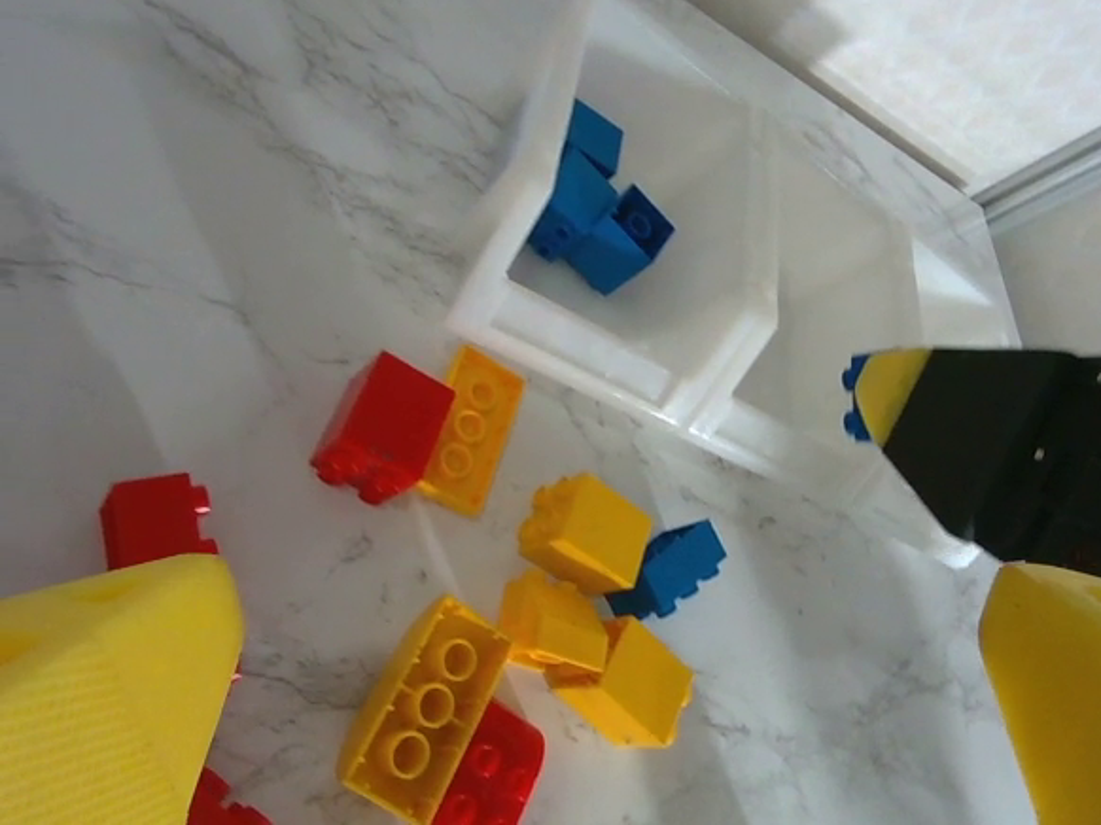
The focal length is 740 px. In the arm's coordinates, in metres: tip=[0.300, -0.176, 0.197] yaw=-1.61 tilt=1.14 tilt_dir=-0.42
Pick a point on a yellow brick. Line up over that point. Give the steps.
Yellow brick: pixel (587, 532)
Where the gripper would land: (231, 681)
Offset right in the image: about 0.109 m
Offset up in the image: about 0.059 m
Image right, in the arm's axes = (cos(yaw), sin(yaw)) = (cos(-1.61), sin(-1.61)) = (-0.039, -0.999)
Image up, in the arm's axes = (-sin(yaw), cos(yaw)) = (0.999, -0.039)
Move = offset right * image right + offset up * image up = 0.109 * (-0.039, -0.999) + 0.059 * (0.999, -0.039) = (0.055, -0.111) m
Goal = tip + move = (0.300, -0.176) + (0.055, -0.111) = (0.355, -0.287) m
Distance to move = sqrt(0.055^2 + (-0.111)^2) = 0.124 m
Already lined up (within 0.02 m)? 0.124 >= 0.02, so no
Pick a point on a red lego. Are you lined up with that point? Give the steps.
Red lego: pixel (381, 436)
Where the gripper would land: (231, 681)
Offset right in the image: about 0.022 m
Offset up in the image: about 0.077 m
Image right, in the arm's axes = (cos(yaw), sin(yaw)) = (cos(-1.61), sin(-1.61)) = (-0.039, -0.999)
Image up, in the arm's axes = (-sin(yaw), cos(yaw)) = (0.999, -0.039)
Move = offset right * image right + offset up * image up = 0.022 * (-0.039, -0.999) + 0.077 * (0.999, -0.039) = (0.076, -0.025) m
Goal = tip + move = (0.300, -0.176) + (0.076, -0.025) = (0.376, -0.201) m
Distance to move = sqrt(0.076^2 + (-0.025)^2) = 0.080 m
Lined up (within 0.02 m)? 0.080 >= 0.02, so no
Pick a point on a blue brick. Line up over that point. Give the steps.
Blue brick: pixel (581, 199)
Where the gripper would land: (231, 681)
Offset right in the image: about 0.097 m
Offset up in the image: about 0.215 m
Image right, in the arm's axes = (cos(yaw), sin(yaw)) = (cos(-1.61), sin(-1.61)) = (-0.039, -0.999)
Image up, in the arm's axes = (-sin(yaw), cos(yaw)) = (0.999, -0.039)
Move = offset right * image right + offset up * image up = 0.097 * (-0.039, -0.999) + 0.215 * (0.999, -0.039) = (0.211, -0.105) m
Goal = tip + move = (0.300, -0.176) + (0.211, -0.105) = (0.511, -0.281) m
Distance to move = sqrt(0.211^2 + (-0.105)^2) = 0.236 m
Already lined up (within 0.02 m)? 0.236 >= 0.02, so no
